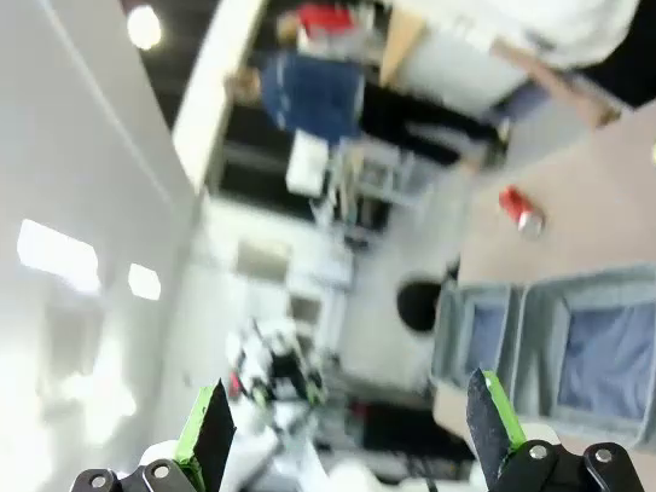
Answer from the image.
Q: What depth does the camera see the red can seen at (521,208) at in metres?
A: That's 0.84 m.
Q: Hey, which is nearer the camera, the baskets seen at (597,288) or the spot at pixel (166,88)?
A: The baskets seen at (597,288) sits closer.
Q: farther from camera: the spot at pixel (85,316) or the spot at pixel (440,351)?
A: Probably the spot at pixel (85,316).
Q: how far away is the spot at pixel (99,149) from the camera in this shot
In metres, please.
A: Approximately 2.67 m.
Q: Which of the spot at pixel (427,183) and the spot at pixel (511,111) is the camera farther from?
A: the spot at pixel (427,183)
